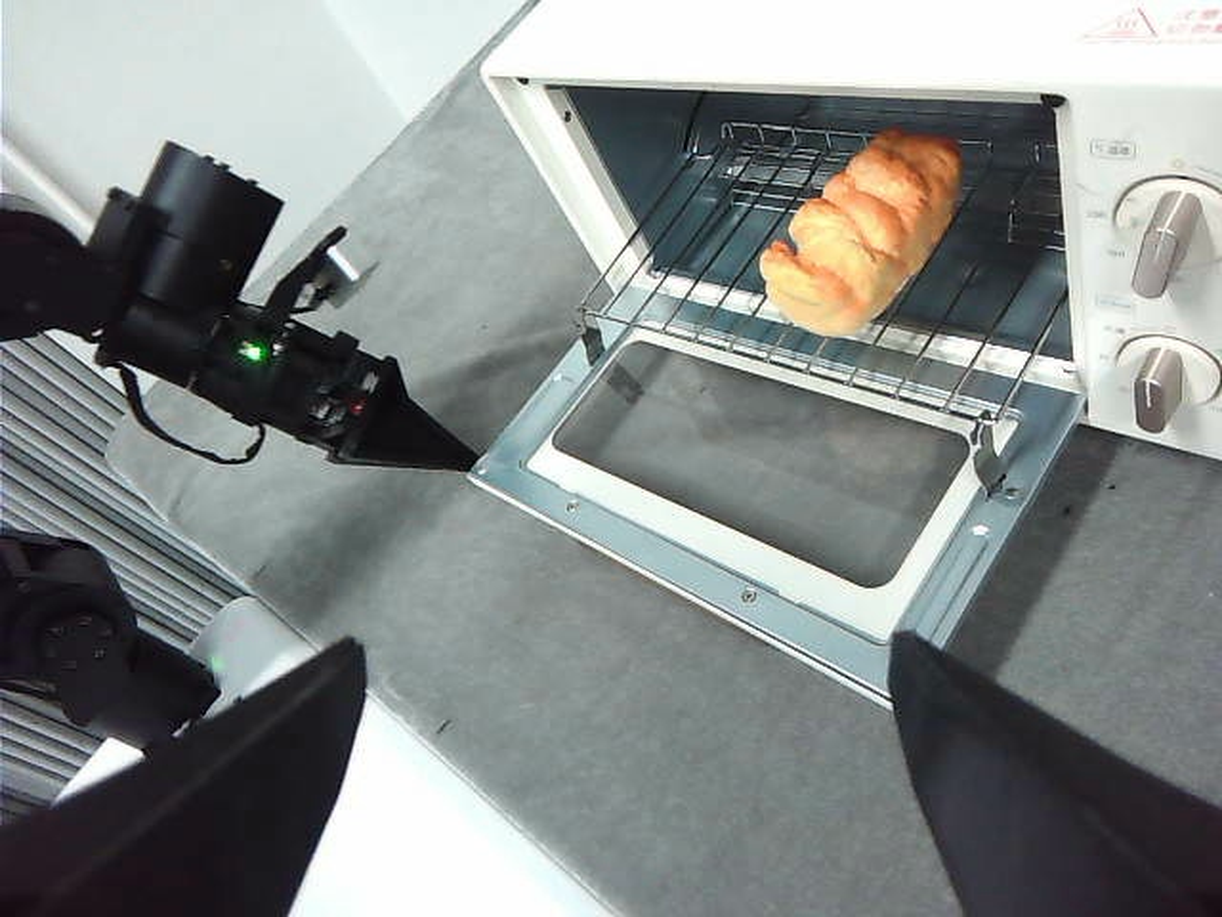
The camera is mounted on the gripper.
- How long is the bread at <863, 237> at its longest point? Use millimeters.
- I make the bread at <863, 237> about 110 mm.
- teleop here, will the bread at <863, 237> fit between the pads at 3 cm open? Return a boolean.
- false
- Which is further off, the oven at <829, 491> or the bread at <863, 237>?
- The oven is the farther one.
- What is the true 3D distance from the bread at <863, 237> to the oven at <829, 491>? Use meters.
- Around 0.137 m.
